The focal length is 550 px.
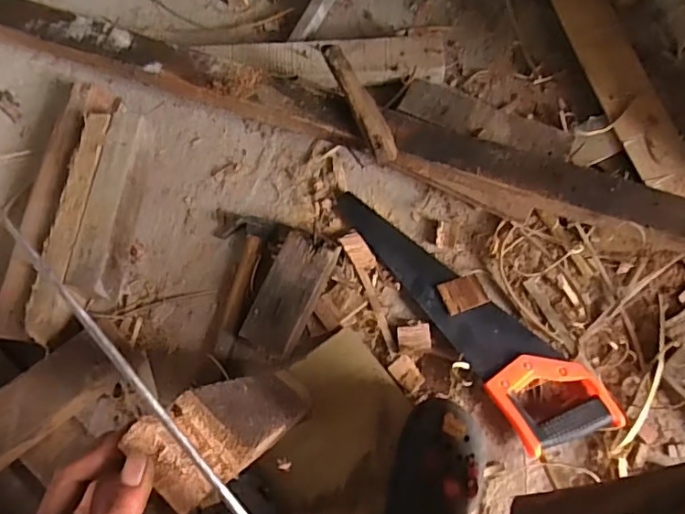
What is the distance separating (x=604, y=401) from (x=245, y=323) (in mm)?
447

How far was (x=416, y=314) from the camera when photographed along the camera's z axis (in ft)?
2.36

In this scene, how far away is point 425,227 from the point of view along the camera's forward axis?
0.77 meters

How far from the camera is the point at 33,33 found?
75.0cm

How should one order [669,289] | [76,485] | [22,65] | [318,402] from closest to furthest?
[76,485]
[318,402]
[669,289]
[22,65]

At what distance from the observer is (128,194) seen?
2.346ft

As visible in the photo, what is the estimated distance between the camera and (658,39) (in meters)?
0.86

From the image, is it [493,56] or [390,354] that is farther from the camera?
[493,56]

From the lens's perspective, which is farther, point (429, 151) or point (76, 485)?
point (429, 151)

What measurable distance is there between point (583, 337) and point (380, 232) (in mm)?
294

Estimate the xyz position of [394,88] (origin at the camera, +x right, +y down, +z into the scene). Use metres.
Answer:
(0.076, -0.248, 0.811)

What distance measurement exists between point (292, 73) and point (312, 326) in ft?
1.21

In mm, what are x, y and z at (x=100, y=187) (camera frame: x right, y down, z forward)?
(-314, -89, 702)

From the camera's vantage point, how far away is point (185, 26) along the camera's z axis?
0.86m

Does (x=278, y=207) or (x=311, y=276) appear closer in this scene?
(x=311, y=276)

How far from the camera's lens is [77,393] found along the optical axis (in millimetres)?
612

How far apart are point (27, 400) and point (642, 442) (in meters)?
0.72

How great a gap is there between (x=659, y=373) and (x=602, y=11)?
0.55 m

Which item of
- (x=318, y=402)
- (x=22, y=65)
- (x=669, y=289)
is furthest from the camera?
(x=22, y=65)

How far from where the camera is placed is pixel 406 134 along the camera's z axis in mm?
712

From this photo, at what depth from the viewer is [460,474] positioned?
1.959 ft

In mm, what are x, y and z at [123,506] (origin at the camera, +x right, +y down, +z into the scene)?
(-116, 132, 286)

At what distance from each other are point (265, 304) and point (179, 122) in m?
0.32
